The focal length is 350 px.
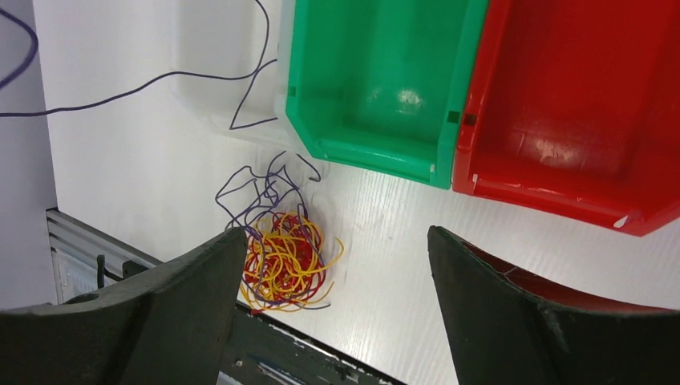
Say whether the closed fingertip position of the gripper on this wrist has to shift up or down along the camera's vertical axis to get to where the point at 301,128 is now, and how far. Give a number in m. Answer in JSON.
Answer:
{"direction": "up", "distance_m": 0.066}

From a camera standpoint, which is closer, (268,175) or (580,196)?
(580,196)

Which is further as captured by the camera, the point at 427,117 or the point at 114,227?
the point at 114,227

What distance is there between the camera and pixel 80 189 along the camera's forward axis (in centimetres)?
53.6

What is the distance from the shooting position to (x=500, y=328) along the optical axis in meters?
0.082

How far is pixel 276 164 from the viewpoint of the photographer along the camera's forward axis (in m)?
0.363

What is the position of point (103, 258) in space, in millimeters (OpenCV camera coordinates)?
(-352, 97, 516)

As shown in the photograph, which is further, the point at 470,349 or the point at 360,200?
the point at 360,200

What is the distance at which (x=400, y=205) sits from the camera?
0.313 m

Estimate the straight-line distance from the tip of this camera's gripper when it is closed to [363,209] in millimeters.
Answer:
183

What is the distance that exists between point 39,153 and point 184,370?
67.0 centimetres

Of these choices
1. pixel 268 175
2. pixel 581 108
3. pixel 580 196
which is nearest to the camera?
pixel 580 196

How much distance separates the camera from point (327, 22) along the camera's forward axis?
0.252 m

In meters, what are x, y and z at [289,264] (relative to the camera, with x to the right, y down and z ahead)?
(-0.045, 0.065, 0.320)

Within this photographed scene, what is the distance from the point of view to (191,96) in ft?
1.287

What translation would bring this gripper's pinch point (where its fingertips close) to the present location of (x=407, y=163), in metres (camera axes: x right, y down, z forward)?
(0.053, -0.039, 0.108)

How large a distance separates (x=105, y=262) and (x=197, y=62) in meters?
0.375

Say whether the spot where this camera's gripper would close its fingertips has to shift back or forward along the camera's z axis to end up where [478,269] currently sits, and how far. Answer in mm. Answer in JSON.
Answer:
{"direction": "back", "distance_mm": 54}

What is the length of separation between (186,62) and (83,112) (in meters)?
0.220

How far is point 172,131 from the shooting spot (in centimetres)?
41.9

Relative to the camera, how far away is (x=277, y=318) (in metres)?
0.415

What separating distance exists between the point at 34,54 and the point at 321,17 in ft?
1.755

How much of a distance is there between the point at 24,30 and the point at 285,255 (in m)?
0.538

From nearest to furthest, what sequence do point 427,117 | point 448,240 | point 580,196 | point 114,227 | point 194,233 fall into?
point 448,240, point 580,196, point 427,117, point 194,233, point 114,227

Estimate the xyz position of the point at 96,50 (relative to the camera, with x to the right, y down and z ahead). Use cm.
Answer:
(-31.2, -18.5, 44.4)

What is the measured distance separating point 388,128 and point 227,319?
0.719 ft

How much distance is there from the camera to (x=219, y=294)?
0.377ft
